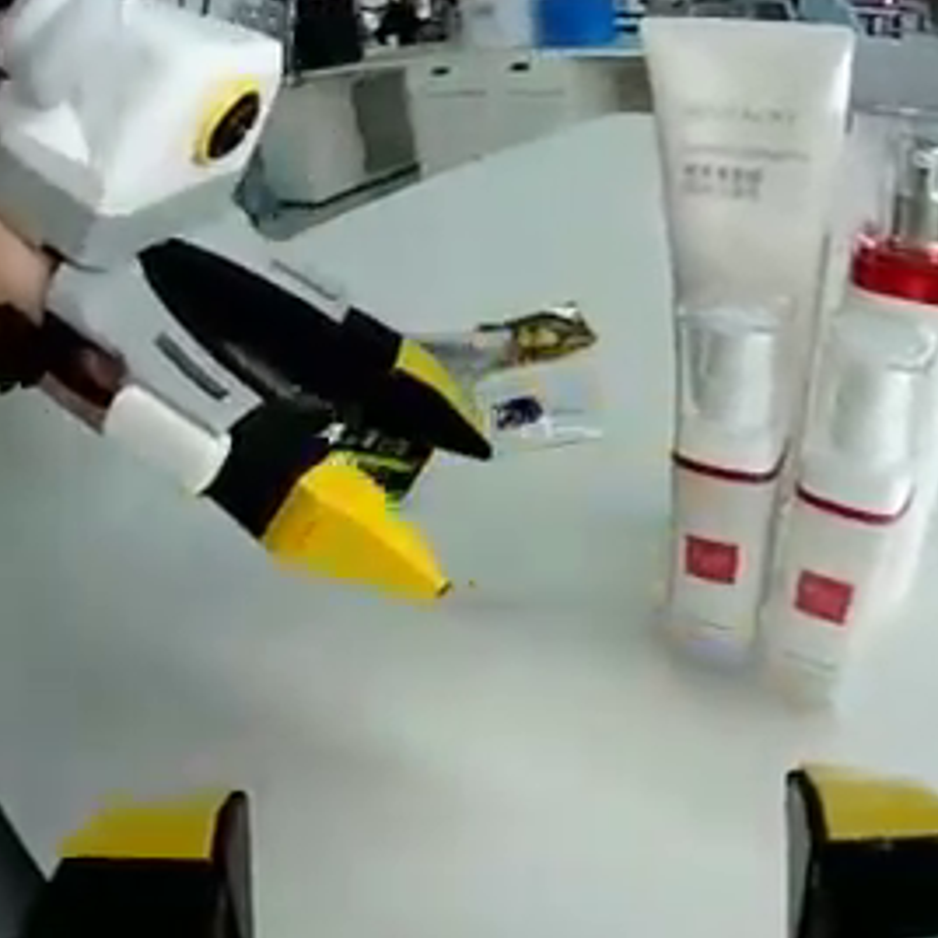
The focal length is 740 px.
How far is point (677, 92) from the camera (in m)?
0.185
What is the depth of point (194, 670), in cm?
24.5
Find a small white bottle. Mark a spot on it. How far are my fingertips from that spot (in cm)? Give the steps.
Where the fingertips would meet: pixel (581, 762), depth ~ 12.8 cm
Small white bottle: pixel (729, 432), depth ~ 17.5 cm
Ahead = object depth - fingertip depth = 17.5 - 12.8 = 4.7 cm
Right of the fingertips ~ 4.0 cm
Down from the fingertips ~ -6.3 cm
Total distance = sqrt(ahead**2 + right**2 + down**2) = sqrt(4.7**2 + 4.0**2 + (-6.3)**2) = 8.8 cm
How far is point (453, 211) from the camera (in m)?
0.685
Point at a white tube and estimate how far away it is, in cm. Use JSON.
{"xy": [754, 96], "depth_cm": 17.5}
